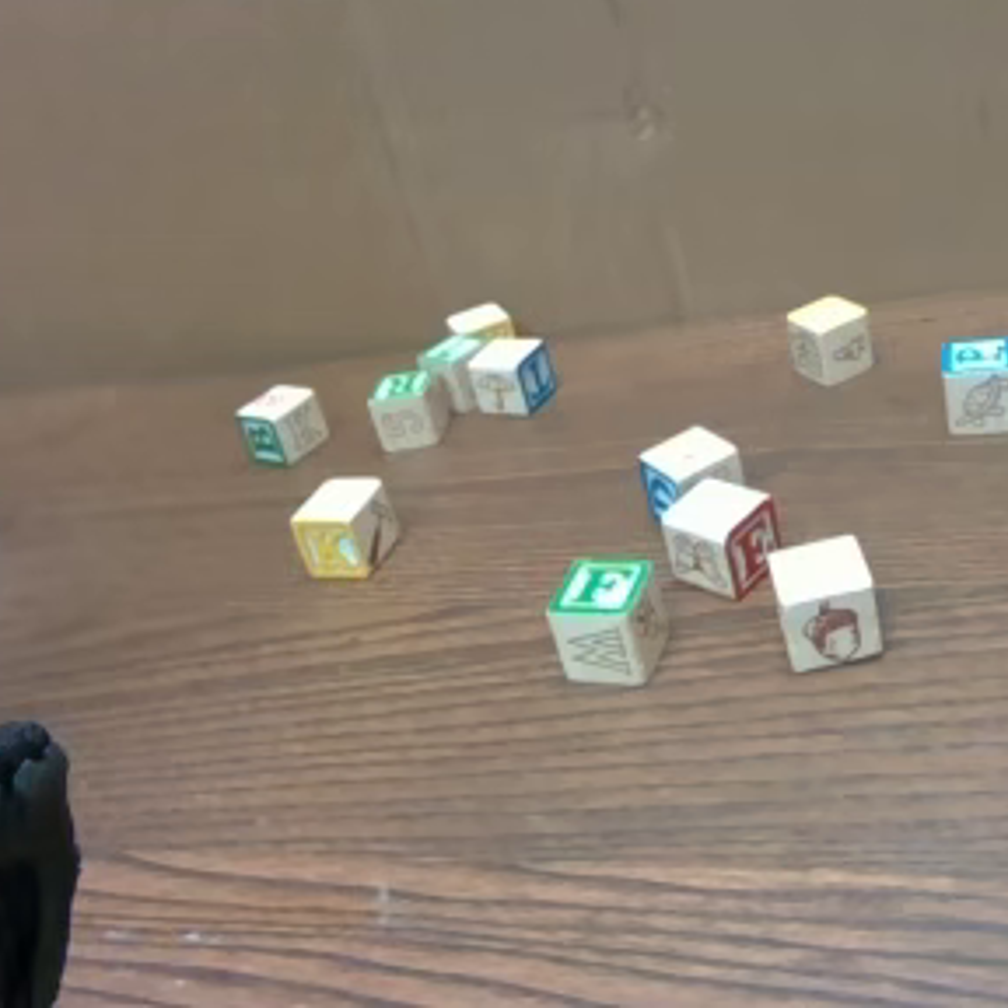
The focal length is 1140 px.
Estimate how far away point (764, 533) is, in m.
0.418
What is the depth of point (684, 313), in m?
0.662
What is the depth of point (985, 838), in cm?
30.3
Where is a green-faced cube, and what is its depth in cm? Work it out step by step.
Pixel: (610, 617)
Endpoints: (607, 561), (607, 680)
Size in pixels = 680 - 561 = 119 px
Physical size ~ 4.0 cm
Depth = focal length * physical size / size in pixels = 1140 * 4.0 / 119 = 38.3 cm
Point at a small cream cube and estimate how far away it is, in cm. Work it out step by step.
Pixel: (827, 593)
Endpoints: (815, 545), (839, 662)
Size in pixels = sqrt((839 - 815)**2 + (662 - 545)**2) = 119 px
Physical size ~ 3.8 cm
Depth = focal length * physical size / size in pixels = 1140 * 3.8 / 119 = 36.4 cm
